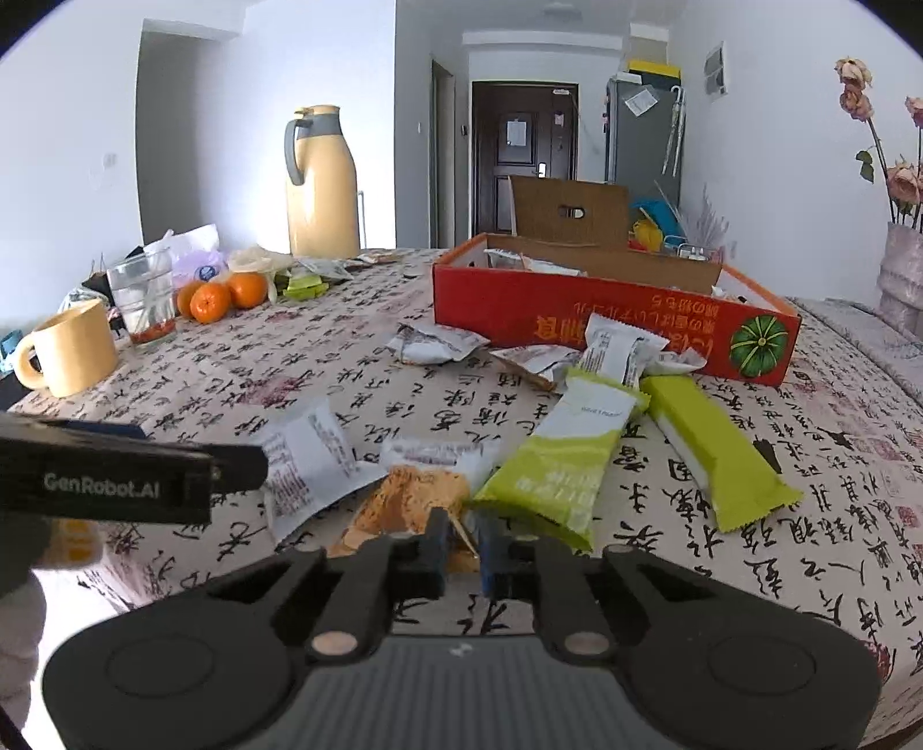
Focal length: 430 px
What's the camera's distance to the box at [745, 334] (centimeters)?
30 cm

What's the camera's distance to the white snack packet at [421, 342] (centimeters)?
33 cm

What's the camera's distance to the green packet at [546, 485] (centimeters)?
18 cm

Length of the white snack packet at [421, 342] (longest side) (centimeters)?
7 cm

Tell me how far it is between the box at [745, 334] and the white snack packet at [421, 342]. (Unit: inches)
11 in

